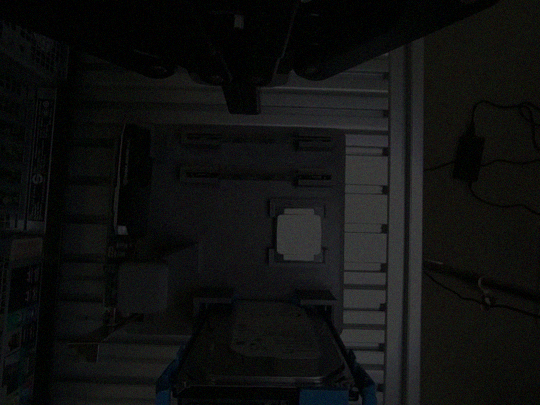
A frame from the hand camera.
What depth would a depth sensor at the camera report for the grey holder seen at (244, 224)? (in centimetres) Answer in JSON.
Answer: {"estimate_cm": 32.7}
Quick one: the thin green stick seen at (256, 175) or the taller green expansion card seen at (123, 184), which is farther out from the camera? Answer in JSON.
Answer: {"estimate": "thin green stick"}
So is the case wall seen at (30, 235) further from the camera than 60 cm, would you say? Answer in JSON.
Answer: {"estimate": false}
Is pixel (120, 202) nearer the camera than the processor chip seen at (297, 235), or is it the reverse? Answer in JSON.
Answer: {"estimate": "pixel (120, 202)"}
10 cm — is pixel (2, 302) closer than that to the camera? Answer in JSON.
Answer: {"estimate": false}
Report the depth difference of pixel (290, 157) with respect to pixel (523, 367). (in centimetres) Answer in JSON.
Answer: {"estimate_cm": -85.0}
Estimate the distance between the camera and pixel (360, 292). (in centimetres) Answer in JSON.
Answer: {"estimate_cm": 33.6}
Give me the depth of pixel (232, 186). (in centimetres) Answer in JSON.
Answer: {"estimate_cm": 32.8}
